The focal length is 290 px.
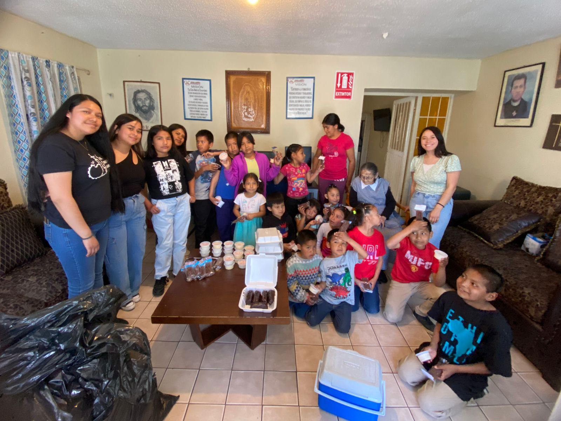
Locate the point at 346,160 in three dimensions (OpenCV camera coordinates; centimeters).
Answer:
(72, -55, 315)

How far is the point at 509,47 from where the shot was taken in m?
2.93

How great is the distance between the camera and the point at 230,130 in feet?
12.2

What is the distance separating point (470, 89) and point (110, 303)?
4279 mm

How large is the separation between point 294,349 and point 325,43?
287 cm

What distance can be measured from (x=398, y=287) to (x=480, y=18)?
2.12 m

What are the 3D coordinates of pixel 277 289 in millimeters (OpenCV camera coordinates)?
(-21, 489, 1771)

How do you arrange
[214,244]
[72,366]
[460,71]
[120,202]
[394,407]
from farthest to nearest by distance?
[460,71] > [214,244] > [120,202] > [394,407] > [72,366]

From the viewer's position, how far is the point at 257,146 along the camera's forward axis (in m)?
3.78

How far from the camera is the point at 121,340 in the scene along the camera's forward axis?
1107mm

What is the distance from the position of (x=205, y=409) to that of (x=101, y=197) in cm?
126

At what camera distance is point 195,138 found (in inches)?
146

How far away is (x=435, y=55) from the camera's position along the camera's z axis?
131 inches

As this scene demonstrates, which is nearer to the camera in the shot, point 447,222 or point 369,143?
point 447,222

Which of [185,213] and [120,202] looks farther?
[185,213]

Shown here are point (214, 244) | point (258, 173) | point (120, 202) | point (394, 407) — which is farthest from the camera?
point (258, 173)

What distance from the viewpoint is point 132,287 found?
226 centimetres

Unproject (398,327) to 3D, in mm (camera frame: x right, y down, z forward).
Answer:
(851, 844, 2061)

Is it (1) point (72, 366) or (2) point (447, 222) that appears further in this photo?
(2) point (447, 222)

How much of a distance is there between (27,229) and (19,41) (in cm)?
160

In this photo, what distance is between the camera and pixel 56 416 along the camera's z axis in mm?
925

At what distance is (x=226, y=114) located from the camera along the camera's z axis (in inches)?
143

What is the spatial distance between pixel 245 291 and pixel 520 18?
2815 millimetres
